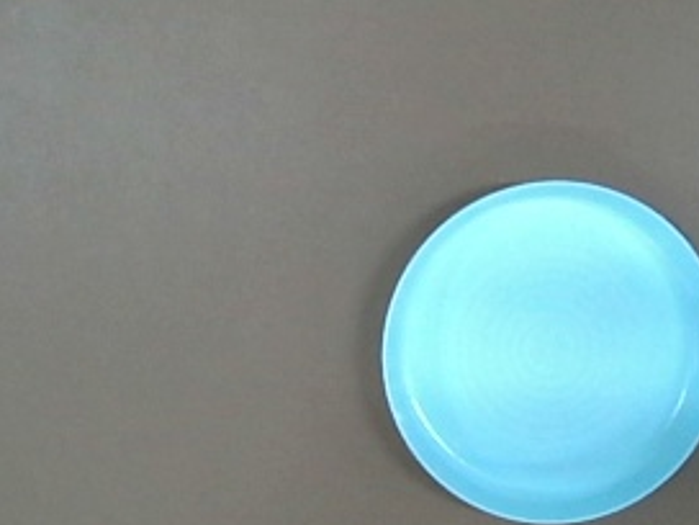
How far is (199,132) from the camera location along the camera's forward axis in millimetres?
544

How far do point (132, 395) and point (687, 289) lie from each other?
0.309 m

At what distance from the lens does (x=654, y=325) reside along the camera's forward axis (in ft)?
1.774

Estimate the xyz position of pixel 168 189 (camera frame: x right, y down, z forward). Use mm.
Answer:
(-97, -40, 546)

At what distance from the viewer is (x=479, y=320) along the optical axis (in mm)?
543

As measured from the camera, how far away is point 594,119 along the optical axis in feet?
1.770

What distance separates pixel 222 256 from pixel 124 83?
0.348ft

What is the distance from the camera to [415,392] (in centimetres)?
54.4

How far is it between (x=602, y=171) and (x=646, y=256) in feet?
0.172

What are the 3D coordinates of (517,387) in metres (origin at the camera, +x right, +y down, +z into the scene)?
(0.093, 0.069, 0.545)

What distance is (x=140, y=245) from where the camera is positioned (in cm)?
54.8

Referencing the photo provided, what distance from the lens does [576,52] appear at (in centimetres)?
53.7

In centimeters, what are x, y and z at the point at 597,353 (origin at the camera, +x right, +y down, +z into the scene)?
(13.7, 5.0, 54.3)

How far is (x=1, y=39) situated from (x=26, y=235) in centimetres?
10.5

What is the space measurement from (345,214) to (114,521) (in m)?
0.211

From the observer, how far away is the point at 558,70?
1.766 ft

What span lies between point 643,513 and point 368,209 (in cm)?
23.0

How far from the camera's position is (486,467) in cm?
54.7
